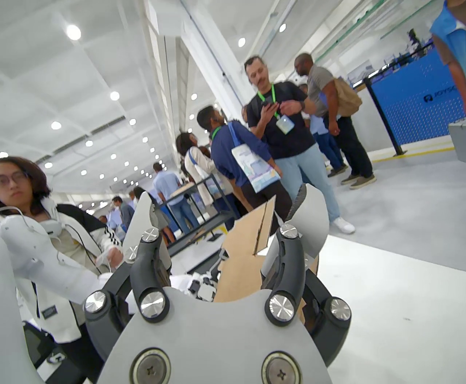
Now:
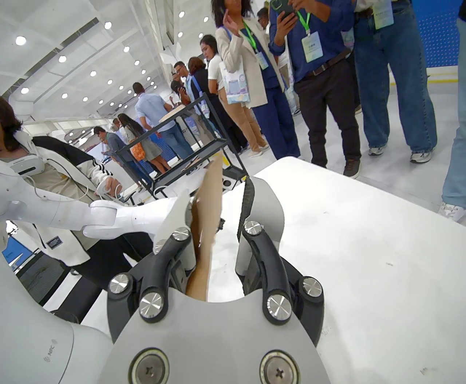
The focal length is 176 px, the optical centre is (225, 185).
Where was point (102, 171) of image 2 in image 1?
[110, 239]
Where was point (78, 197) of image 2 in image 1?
[86, 265]
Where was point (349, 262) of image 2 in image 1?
[367, 321]
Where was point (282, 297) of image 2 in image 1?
on the gripper
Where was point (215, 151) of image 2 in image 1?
[218, 224]
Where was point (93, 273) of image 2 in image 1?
[80, 355]
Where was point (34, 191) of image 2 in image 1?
[56, 253]
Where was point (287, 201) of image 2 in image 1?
hidden
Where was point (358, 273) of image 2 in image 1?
[377, 331]
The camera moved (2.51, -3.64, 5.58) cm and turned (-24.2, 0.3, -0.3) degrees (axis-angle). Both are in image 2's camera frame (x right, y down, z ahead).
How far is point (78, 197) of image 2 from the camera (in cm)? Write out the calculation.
Same point in image 1: (86, 265)
Lens distortion: too large to triangulate
Estimated depth: about 69.8 cm
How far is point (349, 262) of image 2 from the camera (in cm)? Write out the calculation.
Same point in image 1: (367, 321)
Lens distortion: too large to triangulate
Estimated depth: about 32.9 cm
